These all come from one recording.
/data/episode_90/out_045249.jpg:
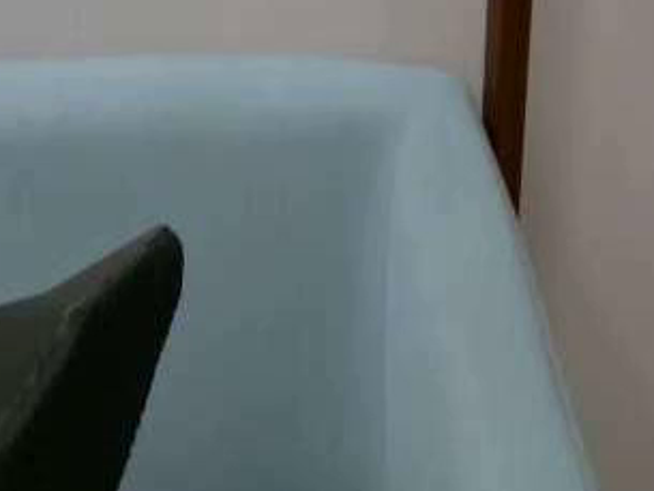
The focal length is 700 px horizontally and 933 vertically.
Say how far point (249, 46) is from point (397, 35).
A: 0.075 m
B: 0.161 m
B: 0.161 m
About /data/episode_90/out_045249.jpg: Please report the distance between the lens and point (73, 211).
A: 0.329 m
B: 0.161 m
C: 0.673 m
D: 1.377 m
C: 0.673 m
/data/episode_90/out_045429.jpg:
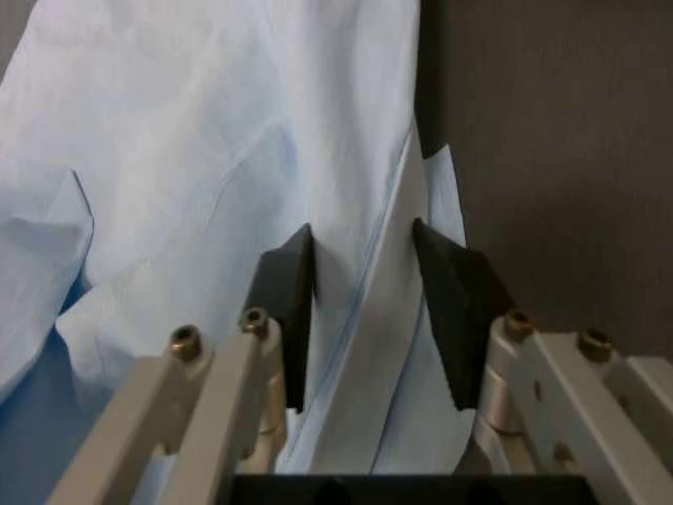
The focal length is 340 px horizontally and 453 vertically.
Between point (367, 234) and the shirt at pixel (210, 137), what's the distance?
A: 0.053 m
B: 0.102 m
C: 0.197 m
B: 0.102 m
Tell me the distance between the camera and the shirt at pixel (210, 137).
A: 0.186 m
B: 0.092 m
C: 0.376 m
A: 0.186 m
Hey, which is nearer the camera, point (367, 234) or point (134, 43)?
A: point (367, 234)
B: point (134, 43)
A: point (367, 234)
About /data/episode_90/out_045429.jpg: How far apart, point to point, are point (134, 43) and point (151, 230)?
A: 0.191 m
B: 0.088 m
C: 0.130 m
B: 0.088 m
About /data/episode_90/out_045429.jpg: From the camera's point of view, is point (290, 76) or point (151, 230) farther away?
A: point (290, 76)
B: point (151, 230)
B: point (151, 230)
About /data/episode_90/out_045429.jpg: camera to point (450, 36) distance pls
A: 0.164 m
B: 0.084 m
A: 0.164 m
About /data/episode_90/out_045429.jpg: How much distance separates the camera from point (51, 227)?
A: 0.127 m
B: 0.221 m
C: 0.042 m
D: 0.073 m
B: 0.221 m
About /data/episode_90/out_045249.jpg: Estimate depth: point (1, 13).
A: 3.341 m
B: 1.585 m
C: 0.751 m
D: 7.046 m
C: 0.751 m
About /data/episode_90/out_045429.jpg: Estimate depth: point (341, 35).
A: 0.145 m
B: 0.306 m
A: 0.145 m
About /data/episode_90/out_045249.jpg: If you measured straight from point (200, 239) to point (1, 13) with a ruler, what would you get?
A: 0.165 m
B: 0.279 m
B: 0.279 m
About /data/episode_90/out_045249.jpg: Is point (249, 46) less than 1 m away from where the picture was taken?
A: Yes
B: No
A: Yes
